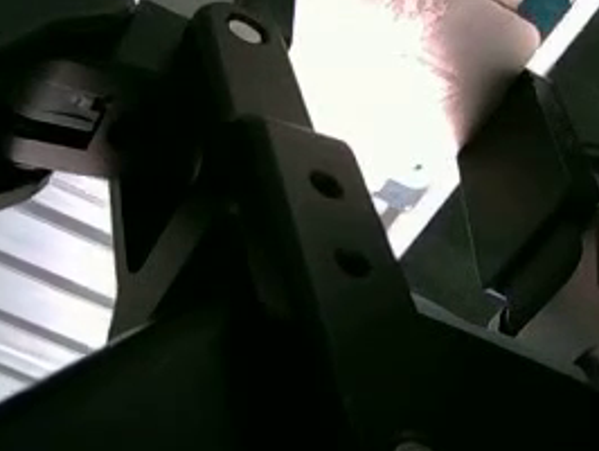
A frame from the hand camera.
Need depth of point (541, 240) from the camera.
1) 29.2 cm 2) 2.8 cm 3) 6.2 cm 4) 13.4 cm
4)
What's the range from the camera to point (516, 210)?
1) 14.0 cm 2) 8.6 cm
1)
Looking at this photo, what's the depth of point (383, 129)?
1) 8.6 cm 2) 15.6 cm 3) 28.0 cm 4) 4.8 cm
2)
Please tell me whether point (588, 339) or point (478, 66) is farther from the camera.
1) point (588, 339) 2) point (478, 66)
2)
